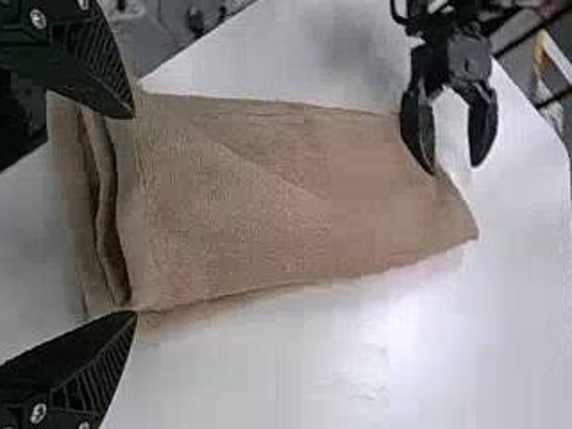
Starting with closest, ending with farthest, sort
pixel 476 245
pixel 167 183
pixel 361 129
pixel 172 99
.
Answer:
pixel 167 183 < pixel 172 99 < pixel 361 129 < pixel 476 245

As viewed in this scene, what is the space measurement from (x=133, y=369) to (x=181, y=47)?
4.506 ft

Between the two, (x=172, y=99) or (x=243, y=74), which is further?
(x=243, y=74)

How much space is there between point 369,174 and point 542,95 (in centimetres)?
420.0

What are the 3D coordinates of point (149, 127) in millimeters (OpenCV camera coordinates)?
(-85, -54, 240)

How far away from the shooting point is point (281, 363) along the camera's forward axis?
276 millimetres

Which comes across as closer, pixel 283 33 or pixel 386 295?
pixel 386 295

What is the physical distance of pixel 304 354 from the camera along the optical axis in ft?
0.943

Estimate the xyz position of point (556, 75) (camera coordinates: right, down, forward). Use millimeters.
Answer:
(2967, -1519, 4186)

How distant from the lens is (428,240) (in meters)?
0.390

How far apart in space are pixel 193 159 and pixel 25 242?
10.8 centimetres

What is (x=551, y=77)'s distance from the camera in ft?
13.237

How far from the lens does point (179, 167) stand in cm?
24.9

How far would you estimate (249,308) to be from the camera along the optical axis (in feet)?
0.912

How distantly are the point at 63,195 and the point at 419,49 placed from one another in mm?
400

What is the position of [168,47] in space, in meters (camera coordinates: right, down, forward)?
(-0.406, -0.580, 1.340)

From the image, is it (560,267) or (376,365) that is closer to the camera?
(376,365)

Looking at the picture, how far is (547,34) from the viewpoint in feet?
15.133

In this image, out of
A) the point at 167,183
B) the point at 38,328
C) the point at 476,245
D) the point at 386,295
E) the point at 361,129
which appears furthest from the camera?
the point at 476,245

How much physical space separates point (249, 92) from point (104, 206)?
182 millimetres

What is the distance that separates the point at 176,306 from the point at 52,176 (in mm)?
111

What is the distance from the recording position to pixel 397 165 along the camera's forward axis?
412 mm

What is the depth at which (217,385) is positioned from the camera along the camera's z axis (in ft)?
0.807
